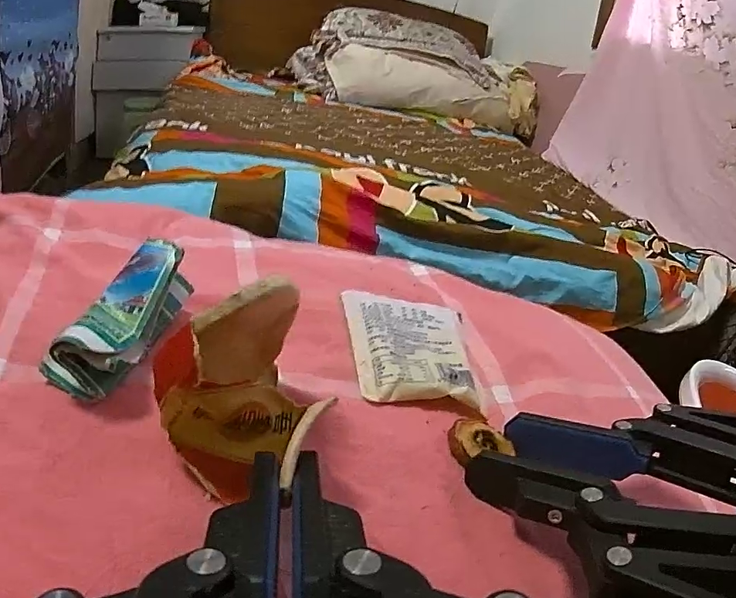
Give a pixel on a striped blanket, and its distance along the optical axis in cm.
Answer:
[370, 198], 56.0 cm

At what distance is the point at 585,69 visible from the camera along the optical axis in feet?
5.378

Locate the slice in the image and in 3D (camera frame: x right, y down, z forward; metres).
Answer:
(474, 439), at (0.039, 0.049, 0.162)

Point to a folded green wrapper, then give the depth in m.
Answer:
[119, 321], 0.146 m

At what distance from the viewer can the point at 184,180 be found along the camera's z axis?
1.580 feet

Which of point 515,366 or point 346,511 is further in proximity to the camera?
point 515,366

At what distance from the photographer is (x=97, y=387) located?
0.435 feet

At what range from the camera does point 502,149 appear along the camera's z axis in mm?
1551

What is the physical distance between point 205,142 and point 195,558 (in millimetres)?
807

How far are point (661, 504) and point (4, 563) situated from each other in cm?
24.5

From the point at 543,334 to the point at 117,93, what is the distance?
77.60 inches

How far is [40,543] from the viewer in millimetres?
90

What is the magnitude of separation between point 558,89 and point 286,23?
4.167 feet

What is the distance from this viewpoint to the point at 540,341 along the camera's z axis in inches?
9.86

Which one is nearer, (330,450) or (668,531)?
(668,531)

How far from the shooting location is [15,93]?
0.837 m

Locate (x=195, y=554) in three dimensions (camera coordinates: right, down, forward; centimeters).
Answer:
(-2.9, 4.5, 7.1)

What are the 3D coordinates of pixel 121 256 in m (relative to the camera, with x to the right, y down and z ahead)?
(-0.118, -0.023, 0.208)

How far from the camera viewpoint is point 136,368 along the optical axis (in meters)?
0.151

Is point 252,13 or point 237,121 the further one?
point 252,13
